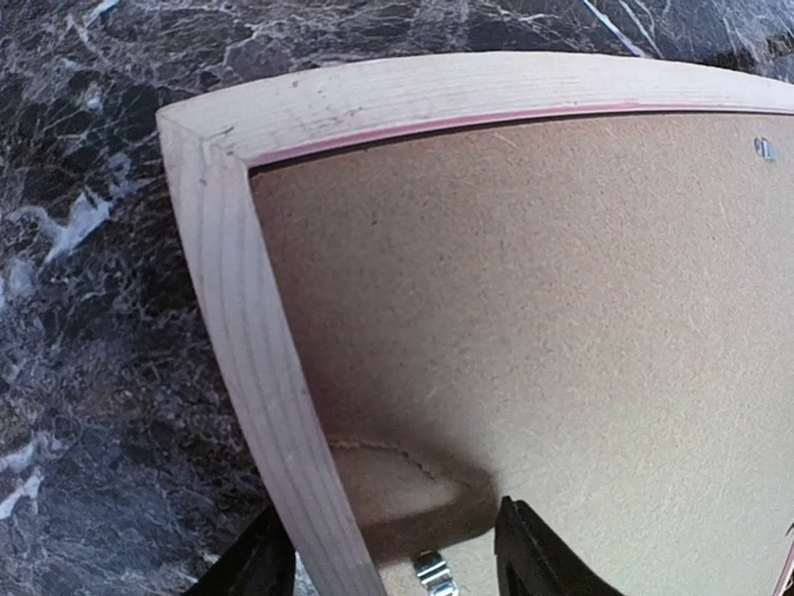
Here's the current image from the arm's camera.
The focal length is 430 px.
Input: Which way, up or down in its own camera frame, should the end effector shift to point directly at the small metal clip at pixel (434, 574)? Return JSON.
Output: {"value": "down"}
Input: depth from camera for the small metal clip at pixel (434, 574)
Answer in mm. Return JSON.
Output: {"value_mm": 96}
Input: Is the small metal clip at pixel (434, 574) to the gripper's left or to its right? Return JSON.
Output: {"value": "right"}
